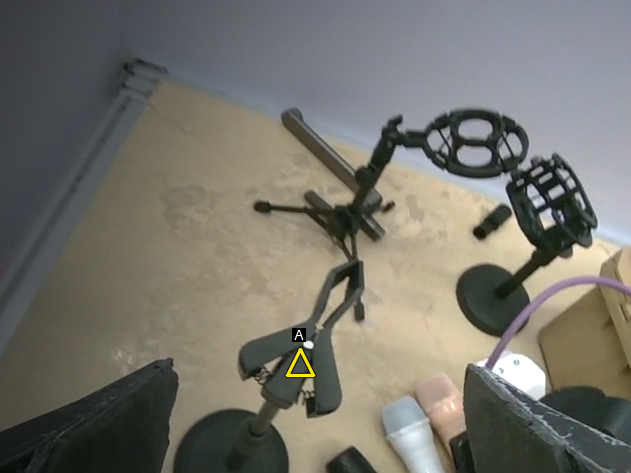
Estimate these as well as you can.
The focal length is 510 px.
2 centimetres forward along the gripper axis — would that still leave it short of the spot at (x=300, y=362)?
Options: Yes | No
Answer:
Yes
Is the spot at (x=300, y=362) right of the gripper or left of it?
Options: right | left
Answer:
left
